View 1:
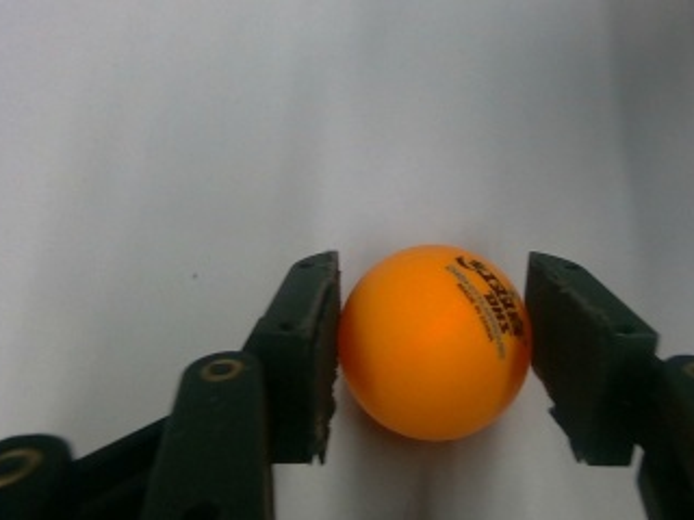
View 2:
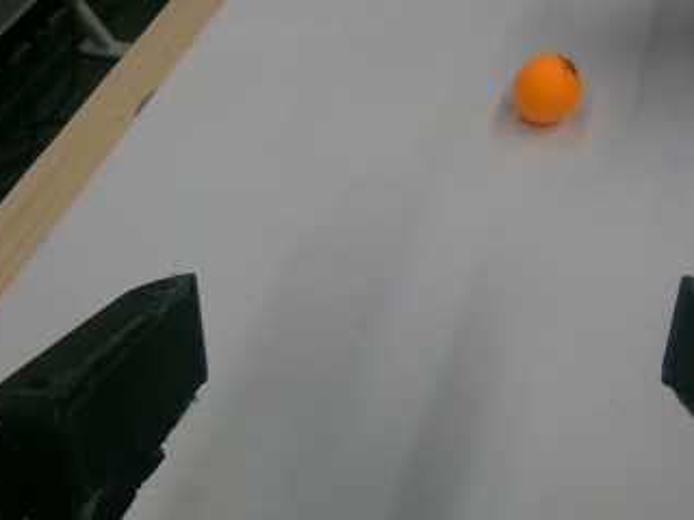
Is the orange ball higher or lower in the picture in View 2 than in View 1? Higher
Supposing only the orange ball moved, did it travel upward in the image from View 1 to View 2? Yes
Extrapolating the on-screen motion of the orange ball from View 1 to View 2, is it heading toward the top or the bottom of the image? The top
